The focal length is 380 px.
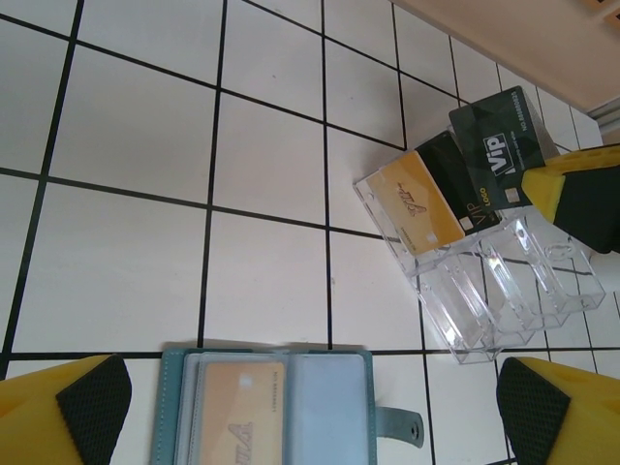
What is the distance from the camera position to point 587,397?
6.9cm

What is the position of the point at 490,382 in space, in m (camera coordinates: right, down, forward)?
(0.179, 0.144, 0.372)

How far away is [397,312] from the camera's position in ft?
1.098

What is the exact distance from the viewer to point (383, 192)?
0.348 m

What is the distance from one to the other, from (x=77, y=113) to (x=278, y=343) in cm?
20.1

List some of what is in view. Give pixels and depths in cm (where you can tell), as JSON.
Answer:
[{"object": "dark grey card", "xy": [503, 145], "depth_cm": 27.7}, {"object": "gold card", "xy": [418, 202], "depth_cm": 33.2}, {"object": "clear box", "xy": [484, 301]}, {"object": "tan card", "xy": [240, 399], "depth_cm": 23.7}, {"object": "black card", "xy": [454, 183], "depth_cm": 32.0}]

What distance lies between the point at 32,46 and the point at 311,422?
30.2 cm

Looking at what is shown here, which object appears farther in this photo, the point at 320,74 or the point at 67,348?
the point at 320,74

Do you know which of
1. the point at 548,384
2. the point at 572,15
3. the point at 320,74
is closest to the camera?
the point at 548,384

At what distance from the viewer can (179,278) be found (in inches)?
9.77

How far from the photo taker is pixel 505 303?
0.416m

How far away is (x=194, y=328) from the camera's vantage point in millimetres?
245

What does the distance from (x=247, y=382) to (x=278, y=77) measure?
0.814 feet

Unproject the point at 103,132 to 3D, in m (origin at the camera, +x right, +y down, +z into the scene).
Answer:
(-0.133, -0.067, 0.247)

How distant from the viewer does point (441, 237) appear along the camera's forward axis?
1.090 feet

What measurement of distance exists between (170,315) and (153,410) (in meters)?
0.055

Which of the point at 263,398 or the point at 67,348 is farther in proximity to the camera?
the point at 263,398

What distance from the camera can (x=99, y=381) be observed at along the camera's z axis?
8.3 centimetres
